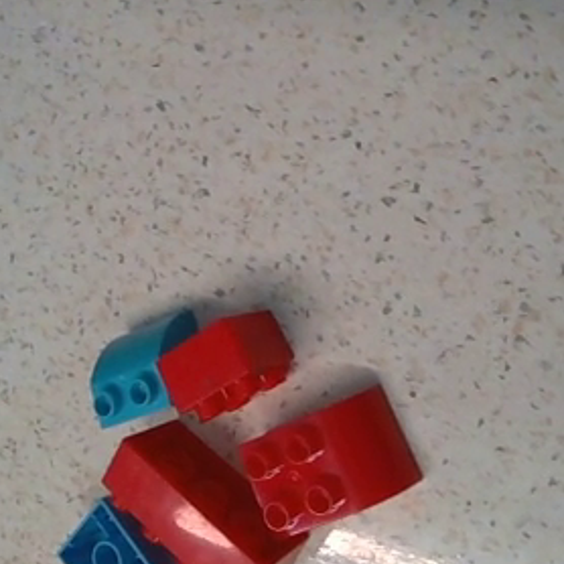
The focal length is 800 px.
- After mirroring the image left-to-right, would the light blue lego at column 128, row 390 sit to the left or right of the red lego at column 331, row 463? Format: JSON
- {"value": "right"}
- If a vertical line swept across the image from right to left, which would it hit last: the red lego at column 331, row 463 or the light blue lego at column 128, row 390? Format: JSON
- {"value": "the light blue lego"}
